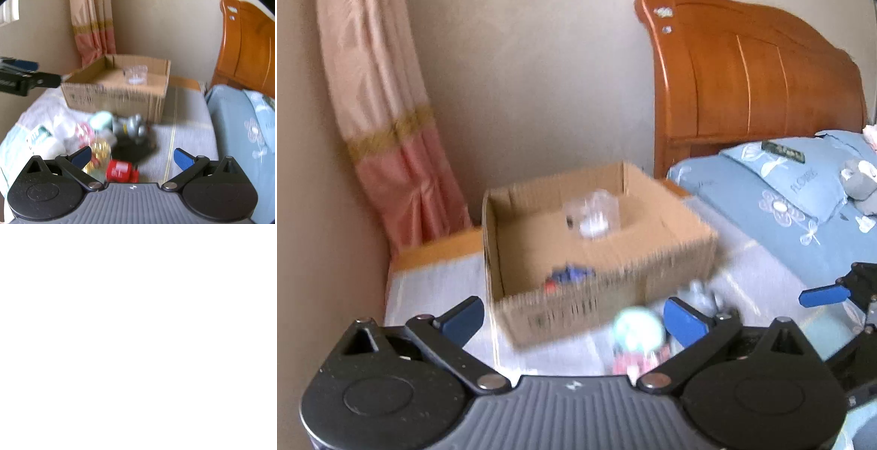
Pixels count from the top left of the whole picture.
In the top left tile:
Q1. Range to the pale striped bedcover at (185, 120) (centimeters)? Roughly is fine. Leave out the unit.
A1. 29

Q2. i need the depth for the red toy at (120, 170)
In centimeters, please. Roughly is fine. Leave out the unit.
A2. 18

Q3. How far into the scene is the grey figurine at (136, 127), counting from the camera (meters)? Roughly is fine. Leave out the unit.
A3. 0.23

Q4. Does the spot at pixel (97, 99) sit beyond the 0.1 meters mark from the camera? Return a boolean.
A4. true

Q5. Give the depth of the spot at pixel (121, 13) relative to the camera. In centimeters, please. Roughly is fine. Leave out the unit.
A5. 72

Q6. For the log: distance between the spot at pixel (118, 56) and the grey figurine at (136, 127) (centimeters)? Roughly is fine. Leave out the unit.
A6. 33

